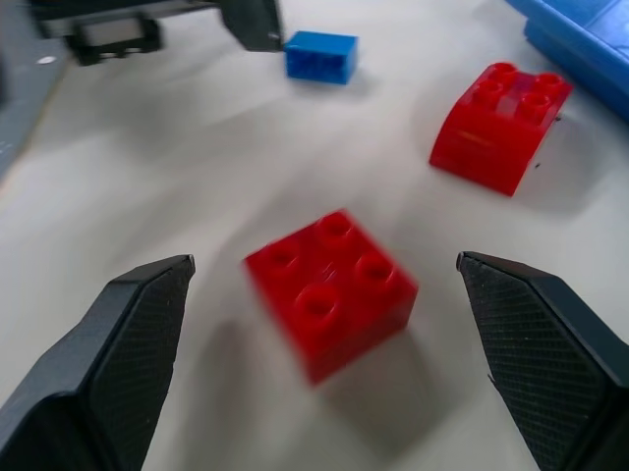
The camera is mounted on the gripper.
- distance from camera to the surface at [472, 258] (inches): 4
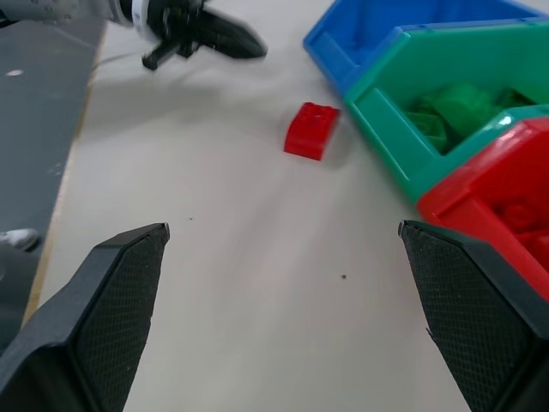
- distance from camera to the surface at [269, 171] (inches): 11
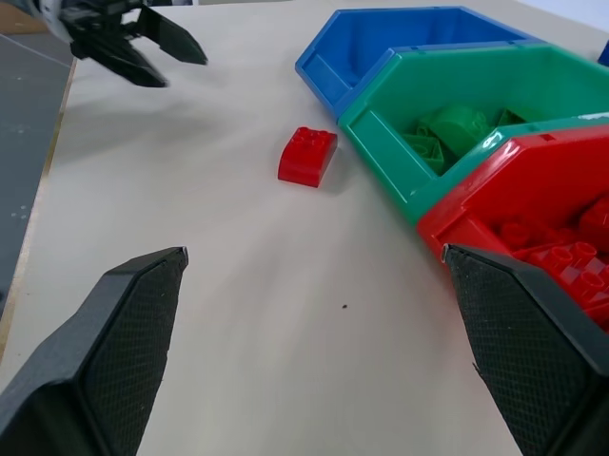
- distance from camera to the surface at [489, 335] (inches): 3
